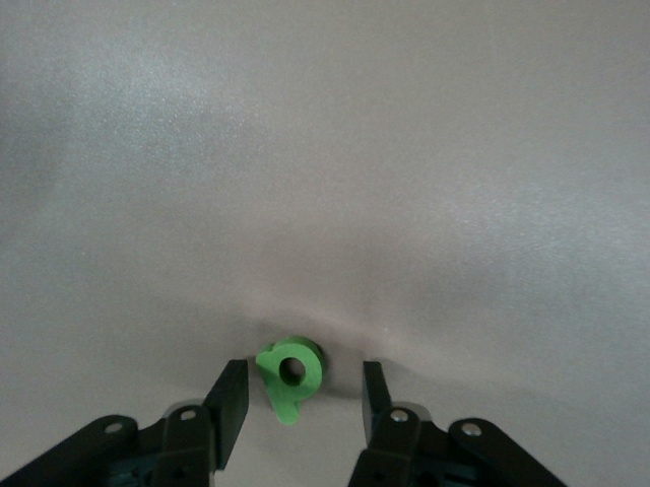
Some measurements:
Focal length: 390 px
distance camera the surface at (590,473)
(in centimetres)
That's 16.2 centimetres.
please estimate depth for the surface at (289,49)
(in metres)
I'd say 0.143 metres.
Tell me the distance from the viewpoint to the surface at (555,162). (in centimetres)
Looks like 14.6 centimetres.
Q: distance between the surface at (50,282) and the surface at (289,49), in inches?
I'd say 5.2 inches.
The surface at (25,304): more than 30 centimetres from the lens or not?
No.
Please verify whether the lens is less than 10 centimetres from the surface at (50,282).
No.
